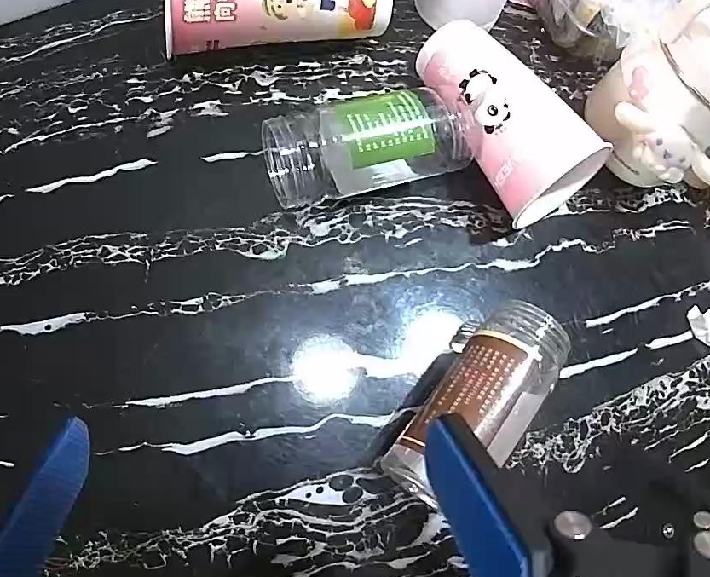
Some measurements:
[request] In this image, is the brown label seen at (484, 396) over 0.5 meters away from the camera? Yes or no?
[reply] no
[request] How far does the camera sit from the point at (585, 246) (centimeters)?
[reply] 37.8
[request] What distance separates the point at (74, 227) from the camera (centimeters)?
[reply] 30.6
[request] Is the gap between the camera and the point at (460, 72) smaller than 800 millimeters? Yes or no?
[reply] yes
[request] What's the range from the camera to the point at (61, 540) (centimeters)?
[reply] 25.3
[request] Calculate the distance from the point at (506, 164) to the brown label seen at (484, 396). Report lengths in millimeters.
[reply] 145
